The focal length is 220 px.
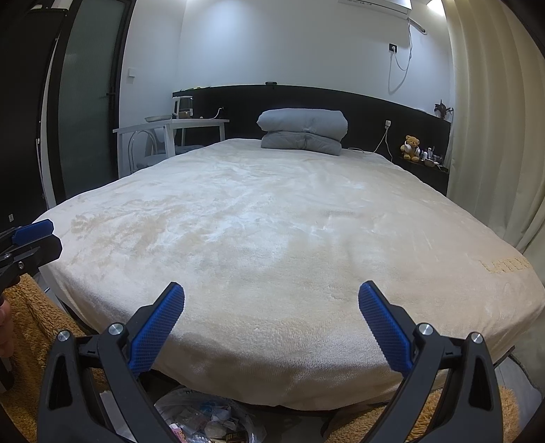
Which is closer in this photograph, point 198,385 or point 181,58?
point 198,385

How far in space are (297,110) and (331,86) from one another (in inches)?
23.31

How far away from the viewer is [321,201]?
518 mm

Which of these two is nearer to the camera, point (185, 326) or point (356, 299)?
point (185, 326)

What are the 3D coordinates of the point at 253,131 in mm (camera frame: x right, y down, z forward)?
(-186, -883, 1985)

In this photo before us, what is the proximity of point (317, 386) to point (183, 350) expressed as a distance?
17.4 centimetres

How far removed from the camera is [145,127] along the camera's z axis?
44.95 inches

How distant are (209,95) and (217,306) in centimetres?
225.2

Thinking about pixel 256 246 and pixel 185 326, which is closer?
pixel 185 326

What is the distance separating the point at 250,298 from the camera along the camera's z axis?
252 millimetres

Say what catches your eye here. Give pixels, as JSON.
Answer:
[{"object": "trash bag", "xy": [209, 422]}]

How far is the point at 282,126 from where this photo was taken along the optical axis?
4.940ft

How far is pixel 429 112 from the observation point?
5.235 ft

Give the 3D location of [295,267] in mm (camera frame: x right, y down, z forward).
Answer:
(31, 63, 292)

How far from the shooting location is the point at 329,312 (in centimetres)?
23.5

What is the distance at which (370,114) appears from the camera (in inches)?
67.47

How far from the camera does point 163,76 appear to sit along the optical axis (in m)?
1.65

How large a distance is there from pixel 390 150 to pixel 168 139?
1.92m
